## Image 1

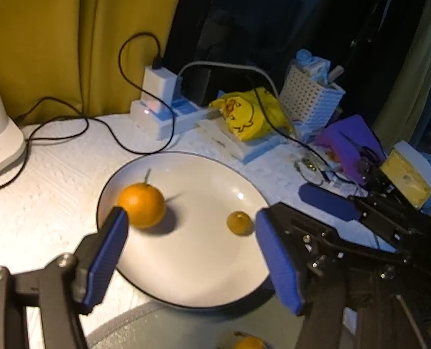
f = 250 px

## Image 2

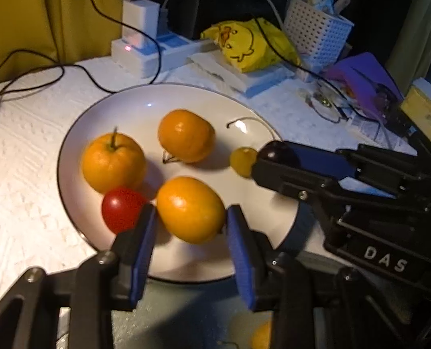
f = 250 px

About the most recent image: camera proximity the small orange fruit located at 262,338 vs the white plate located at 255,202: The small orange fruit
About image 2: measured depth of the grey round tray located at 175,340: 11.9 centimeters
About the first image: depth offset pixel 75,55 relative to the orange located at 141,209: 3.6 centimeters
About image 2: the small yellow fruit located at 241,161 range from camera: 19.1 centimeters
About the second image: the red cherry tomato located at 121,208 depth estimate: 12.8 centimeters
